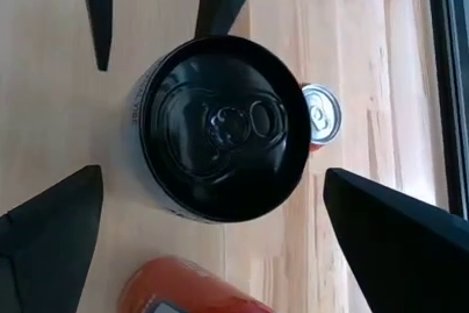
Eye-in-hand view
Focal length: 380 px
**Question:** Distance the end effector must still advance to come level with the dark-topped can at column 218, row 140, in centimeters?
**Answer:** 0.6

